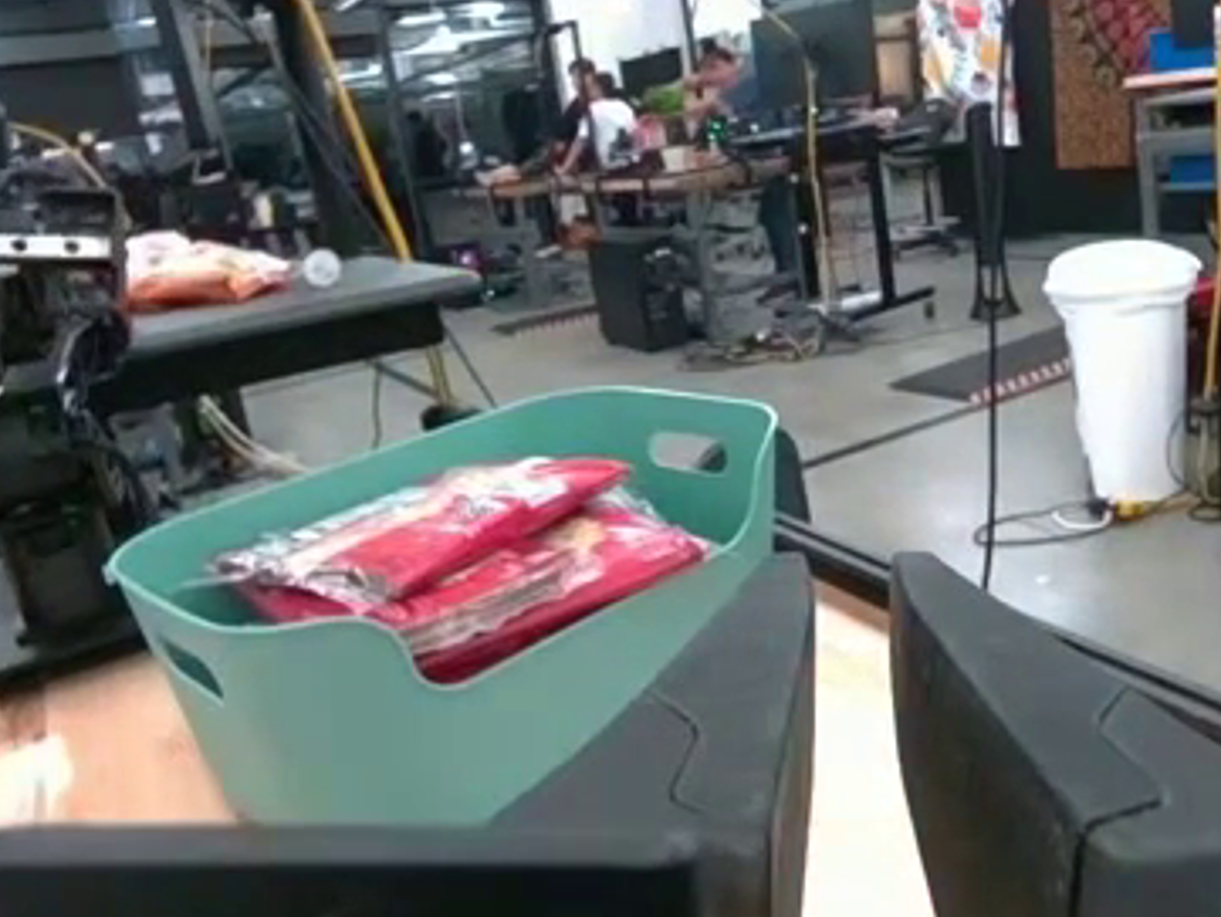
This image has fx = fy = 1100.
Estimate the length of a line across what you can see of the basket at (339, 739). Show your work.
Real span ≈ 25.2 cm
Edge pixels: (187, 718), (770, 521)
Apparent span = √((770 − 187)² + (718 − 521)²) = 615 px
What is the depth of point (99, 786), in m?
0.502
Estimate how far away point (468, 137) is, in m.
5.805
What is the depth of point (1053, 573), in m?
2.481
